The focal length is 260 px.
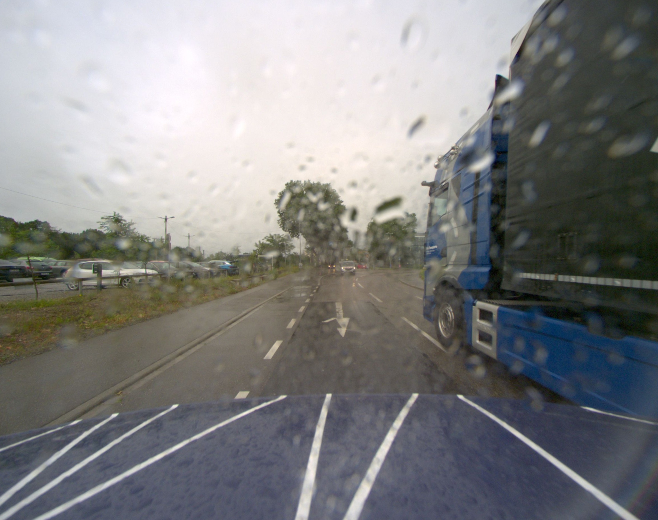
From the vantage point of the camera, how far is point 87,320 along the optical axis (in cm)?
612

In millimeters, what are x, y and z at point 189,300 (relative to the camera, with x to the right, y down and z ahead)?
(-5480, 1598, 10012)

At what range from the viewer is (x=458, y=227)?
413 cm

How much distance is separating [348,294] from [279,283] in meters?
8.49

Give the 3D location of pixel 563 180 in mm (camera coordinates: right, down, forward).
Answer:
(1965, -665, 2167)

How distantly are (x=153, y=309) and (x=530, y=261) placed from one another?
9145mm

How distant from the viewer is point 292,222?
72896mm

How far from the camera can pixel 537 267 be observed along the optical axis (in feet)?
9.38

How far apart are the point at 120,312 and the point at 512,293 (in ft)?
28.7

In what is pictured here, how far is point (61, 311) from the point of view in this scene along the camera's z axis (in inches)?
249

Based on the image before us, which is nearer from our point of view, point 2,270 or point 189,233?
point 2,270

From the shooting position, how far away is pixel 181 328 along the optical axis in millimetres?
6433

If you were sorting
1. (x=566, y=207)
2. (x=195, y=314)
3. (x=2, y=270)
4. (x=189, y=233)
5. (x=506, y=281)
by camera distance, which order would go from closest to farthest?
(x=566, y=207)
(x=506, y=281)
(x=195, y=314)
(x=2, y=270)
(x=189, y=233)

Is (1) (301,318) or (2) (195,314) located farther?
(2) (195,314)

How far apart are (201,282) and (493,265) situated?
48.3 ft

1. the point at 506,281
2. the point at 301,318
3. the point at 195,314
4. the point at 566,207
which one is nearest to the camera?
the point at 566,207

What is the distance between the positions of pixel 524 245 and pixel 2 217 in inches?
4994

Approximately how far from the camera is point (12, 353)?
169 inches

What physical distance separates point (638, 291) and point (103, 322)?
876cm

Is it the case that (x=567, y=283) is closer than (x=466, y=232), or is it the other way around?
(x=567, y=283)

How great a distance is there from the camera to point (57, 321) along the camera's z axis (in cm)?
568

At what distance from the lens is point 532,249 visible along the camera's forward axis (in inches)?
114

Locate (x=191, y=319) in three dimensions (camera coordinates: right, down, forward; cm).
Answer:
(-399, 172, 734)
